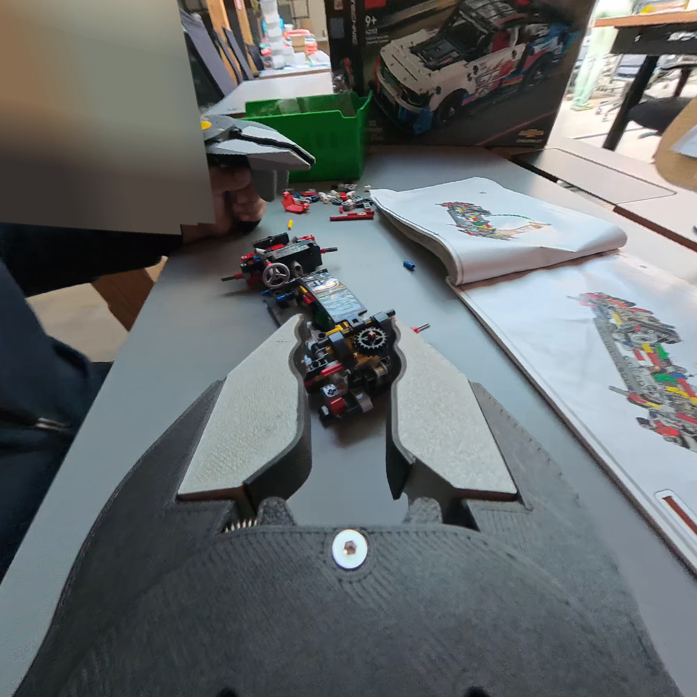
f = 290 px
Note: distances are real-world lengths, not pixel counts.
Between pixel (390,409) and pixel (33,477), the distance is 289 mm.
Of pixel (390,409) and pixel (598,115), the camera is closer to pixel (390,409).
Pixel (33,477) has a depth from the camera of 216 mm.
